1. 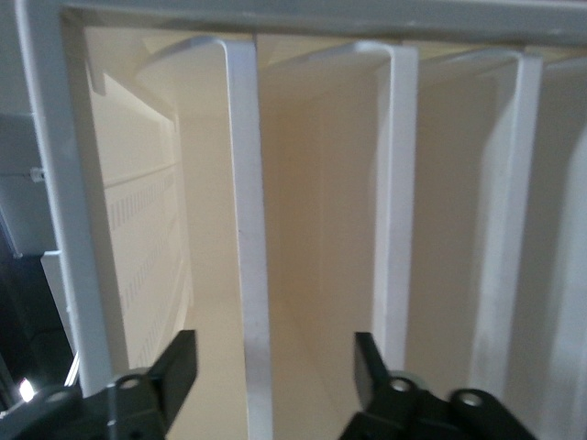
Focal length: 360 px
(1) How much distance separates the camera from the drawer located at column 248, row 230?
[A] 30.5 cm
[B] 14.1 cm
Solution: [B]
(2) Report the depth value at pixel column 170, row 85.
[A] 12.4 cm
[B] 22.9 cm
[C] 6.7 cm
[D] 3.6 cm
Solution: [B]
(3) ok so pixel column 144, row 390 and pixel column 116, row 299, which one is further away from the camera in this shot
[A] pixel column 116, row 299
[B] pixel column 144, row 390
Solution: [A]
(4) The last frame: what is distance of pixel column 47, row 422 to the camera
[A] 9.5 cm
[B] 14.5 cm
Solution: [A]
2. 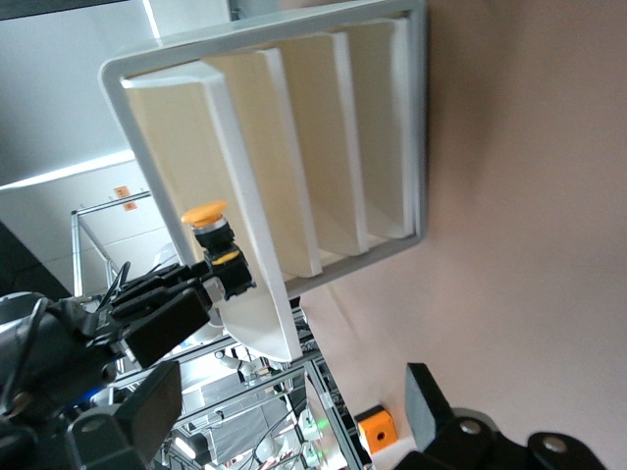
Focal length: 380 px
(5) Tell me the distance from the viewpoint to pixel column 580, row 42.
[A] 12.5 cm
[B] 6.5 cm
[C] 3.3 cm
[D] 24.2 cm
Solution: [D]
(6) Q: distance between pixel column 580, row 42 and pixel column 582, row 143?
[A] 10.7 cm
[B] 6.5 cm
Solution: [B]
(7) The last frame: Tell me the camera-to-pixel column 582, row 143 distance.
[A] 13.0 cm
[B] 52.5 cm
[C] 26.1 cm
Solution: [C]
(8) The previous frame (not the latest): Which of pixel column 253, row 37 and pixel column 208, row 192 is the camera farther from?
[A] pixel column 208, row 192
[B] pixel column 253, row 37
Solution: [A]
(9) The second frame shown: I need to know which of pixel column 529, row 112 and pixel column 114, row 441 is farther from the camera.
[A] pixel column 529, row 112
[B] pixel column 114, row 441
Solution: [A]
